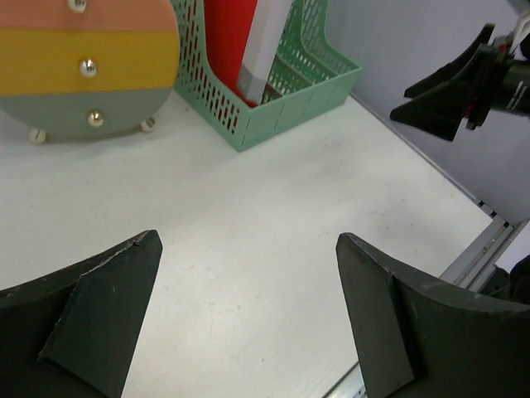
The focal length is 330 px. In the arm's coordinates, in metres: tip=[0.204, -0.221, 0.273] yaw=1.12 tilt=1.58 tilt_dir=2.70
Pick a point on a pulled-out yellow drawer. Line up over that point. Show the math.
Pulled-out yellow drawer: at (41, 61)
Where the gripper would land: (187, 369)
Error right in the picture: about -0.220 m
Error up in the picture: about 0.270 m
Picture right, in the arm's axes = (cos(yaw), sin(yaw)) = (cos(1.12), sin(1.12)) = (0.436, 0.900)
Picture up, in the arm's axes = (-sin(yaw), cos(yaw)) = (-0.900, 0.436)
Move = error right * picture right + error up * picture up = -0.220 * (0.436, 0.900) + 0.270 * (-0.900, 0.436) = (-0.339, -0.080) m
Goal = tip + move = (0.204, -0.221) + (-0.339, -0.080) = (-0.135, -0.301) m
Distance to move = sqrt((-0.339)^2 + (-0.080)^2) = 0.348 m
Lined up before moving (within 0.02 m)? 0.348 >= 0.02, so no
